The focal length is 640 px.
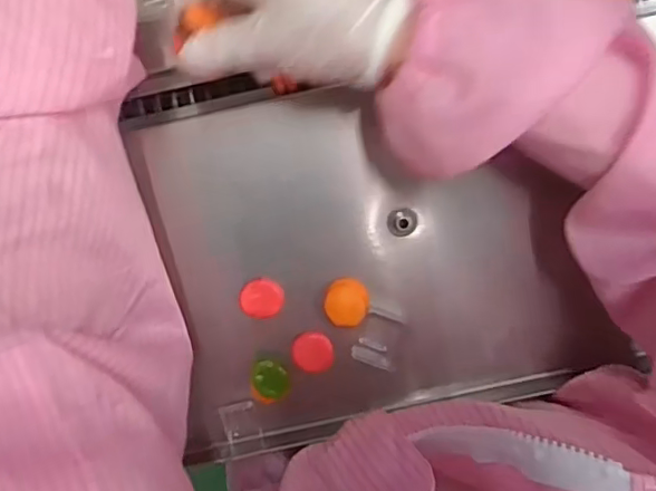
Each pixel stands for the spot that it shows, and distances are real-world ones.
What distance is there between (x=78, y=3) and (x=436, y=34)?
0.164m

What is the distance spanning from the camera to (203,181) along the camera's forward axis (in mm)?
436

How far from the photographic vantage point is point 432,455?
309mm

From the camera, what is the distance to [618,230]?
0.346 metres

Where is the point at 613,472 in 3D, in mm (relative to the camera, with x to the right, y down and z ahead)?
(111, 89, 251)

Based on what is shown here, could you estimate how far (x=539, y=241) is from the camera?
442 millimetres

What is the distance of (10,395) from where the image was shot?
0.279 meters

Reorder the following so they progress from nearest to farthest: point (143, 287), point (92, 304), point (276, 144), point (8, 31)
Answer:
point (8, 31), point (92, 304), point (143, 287), point (276, 144)

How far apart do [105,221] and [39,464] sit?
0.410ft

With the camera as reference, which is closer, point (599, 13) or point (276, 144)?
point (599, 13)

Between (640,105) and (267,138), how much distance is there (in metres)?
0.232

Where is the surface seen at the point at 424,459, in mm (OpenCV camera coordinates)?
(46, 102, 309)

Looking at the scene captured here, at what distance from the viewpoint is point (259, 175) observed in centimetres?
44.2

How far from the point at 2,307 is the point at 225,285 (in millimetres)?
177

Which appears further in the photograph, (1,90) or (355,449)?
(355,449)

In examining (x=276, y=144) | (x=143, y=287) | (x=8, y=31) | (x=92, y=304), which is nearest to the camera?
(x=8, y=31)

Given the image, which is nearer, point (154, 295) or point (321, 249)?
point (154, 295)

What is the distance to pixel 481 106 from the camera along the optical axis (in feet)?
0.932

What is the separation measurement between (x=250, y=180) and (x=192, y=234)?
5.5 cm

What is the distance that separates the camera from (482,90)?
28.0cm

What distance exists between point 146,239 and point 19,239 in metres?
0.079

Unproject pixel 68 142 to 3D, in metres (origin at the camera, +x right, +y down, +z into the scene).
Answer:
(-0.127, -0.050, 0.314)

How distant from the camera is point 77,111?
31.2cm
